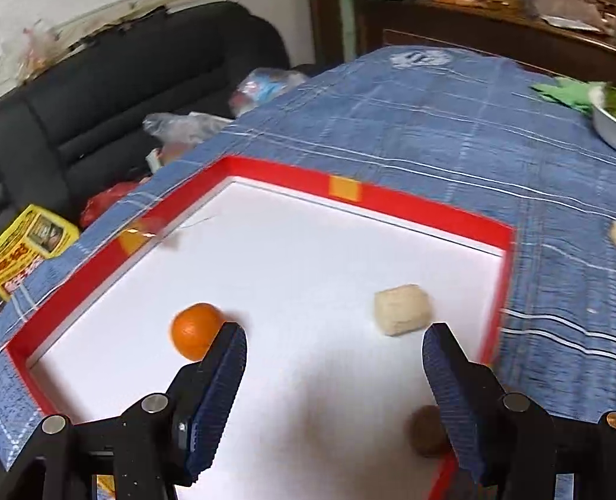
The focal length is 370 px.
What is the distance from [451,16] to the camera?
0.776 metres

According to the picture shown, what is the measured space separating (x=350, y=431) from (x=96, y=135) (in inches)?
41.97

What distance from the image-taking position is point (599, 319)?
18.6 centimetres

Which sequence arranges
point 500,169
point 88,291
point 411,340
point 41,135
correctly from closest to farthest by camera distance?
1. point 411,340
2. point 88,291
3. point 500,169
4. point 41,135

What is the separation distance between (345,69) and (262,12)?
1044 millimetres

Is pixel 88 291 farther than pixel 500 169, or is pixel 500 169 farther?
pixel 500 169

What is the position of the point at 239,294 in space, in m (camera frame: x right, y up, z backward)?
(-0.045, -0.030, -0.237)

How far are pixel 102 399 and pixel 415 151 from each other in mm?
346

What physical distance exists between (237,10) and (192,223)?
3.684 ft

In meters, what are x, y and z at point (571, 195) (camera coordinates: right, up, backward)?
(0.249, 0.050, -0.278)

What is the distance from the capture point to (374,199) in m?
0.276

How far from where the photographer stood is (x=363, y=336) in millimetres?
206

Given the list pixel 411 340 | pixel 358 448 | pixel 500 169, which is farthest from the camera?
pixel 500 169

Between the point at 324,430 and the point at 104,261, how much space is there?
0.194m

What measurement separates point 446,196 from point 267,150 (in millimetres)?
194

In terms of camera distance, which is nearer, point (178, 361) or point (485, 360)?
point (485, 360)

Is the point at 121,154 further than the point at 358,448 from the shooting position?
Yes

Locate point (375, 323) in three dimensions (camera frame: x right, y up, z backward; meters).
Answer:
(0.040, -0.044, -0.211)

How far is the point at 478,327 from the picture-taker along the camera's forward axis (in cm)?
20.0

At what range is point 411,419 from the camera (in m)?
0.152

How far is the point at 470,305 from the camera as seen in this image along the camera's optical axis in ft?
0.696

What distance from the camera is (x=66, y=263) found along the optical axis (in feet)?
0.874

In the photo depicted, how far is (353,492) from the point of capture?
0.466 feet
